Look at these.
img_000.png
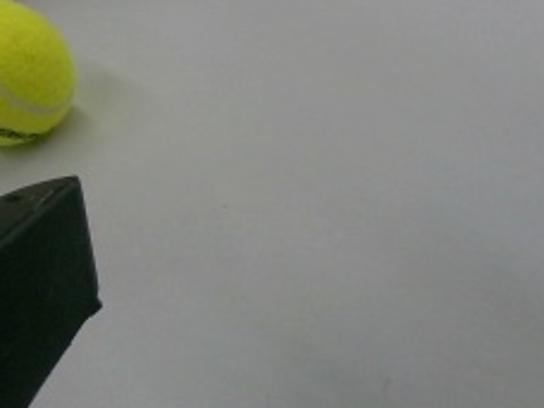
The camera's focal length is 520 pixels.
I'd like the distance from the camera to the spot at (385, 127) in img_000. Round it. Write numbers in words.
Twenty-six centimetres

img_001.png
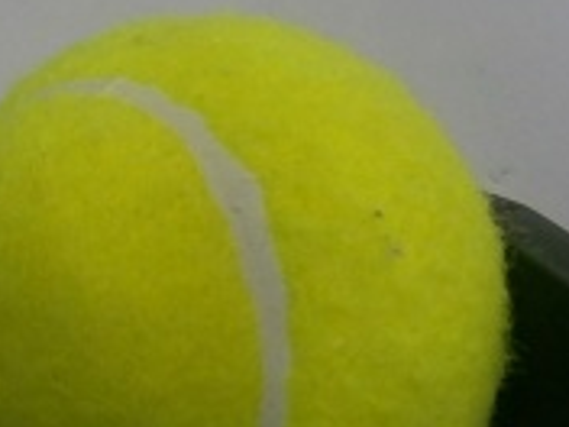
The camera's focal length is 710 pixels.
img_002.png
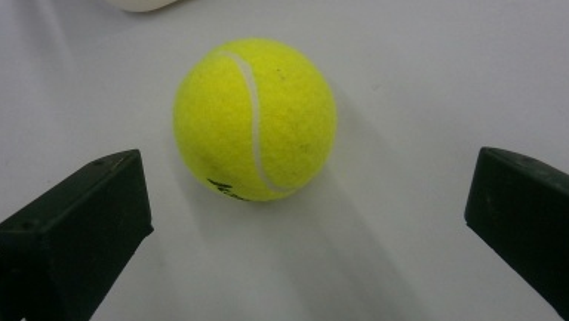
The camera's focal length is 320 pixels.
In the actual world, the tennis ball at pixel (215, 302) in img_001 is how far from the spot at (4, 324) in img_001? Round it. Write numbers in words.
Two centimetres

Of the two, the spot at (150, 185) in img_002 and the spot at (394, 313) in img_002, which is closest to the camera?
The spot at (394, 313) in img_002

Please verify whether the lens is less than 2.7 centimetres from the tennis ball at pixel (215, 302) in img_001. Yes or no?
No

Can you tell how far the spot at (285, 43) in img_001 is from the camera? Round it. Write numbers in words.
Eight centimetres

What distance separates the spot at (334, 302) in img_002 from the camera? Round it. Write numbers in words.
Fourteen centimetres

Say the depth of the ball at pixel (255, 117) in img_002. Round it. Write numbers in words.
Eleven centimetres

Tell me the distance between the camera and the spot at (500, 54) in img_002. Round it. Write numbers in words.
Nineteen centimetres

